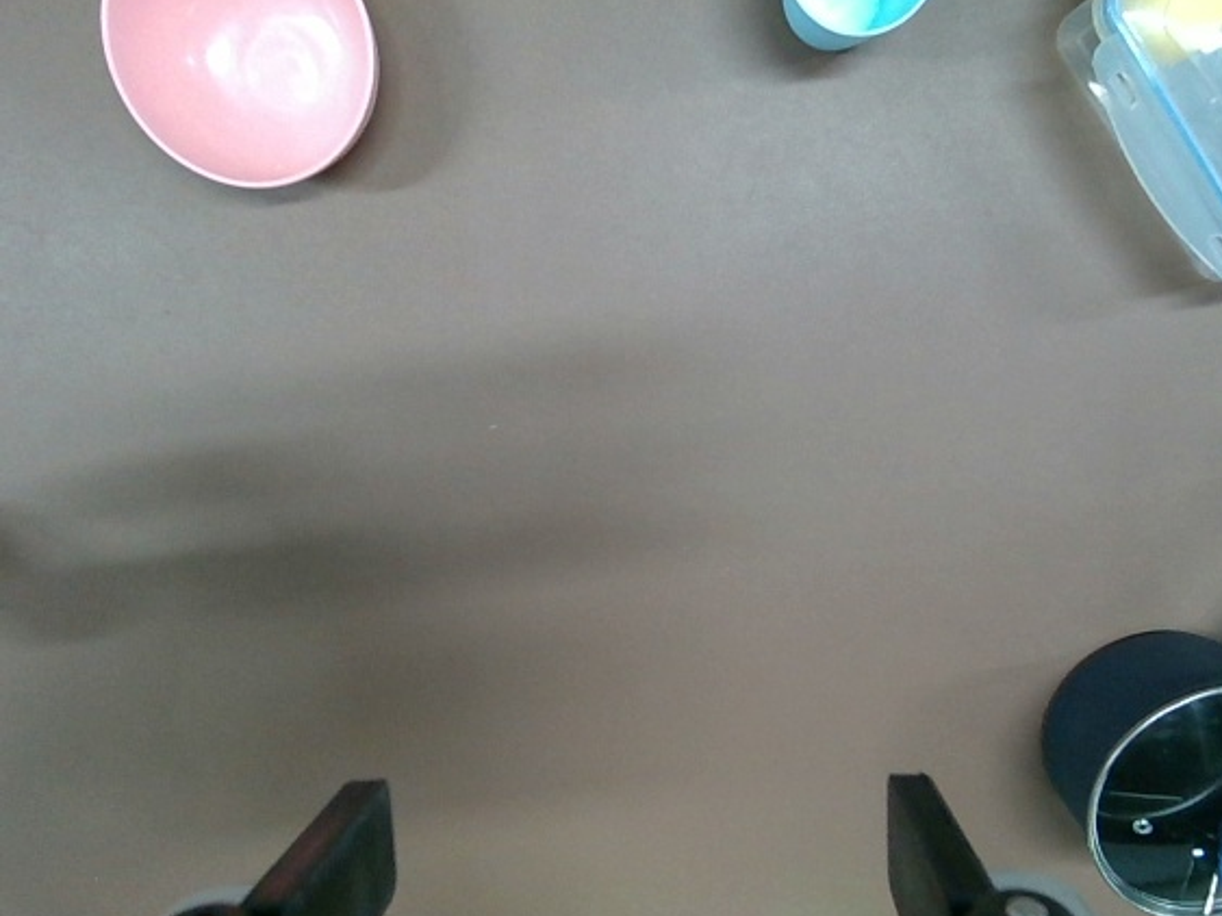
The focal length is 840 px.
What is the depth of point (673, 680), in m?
0.58
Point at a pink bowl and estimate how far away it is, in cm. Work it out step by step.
Position in the image: (239, 55)
Opposite edges: (111, 72), (376, 72)
Size in the image = 376 - 111 = 265 px
Real size ~ 13.5 cm
Depth = focal length * real size / size in the image = 840 * 13.5 / 265 = 42.8 cm
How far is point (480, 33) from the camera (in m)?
0.47
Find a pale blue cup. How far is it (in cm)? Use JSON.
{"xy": [841, 1], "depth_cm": 46.1}
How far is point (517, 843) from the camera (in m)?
0.62
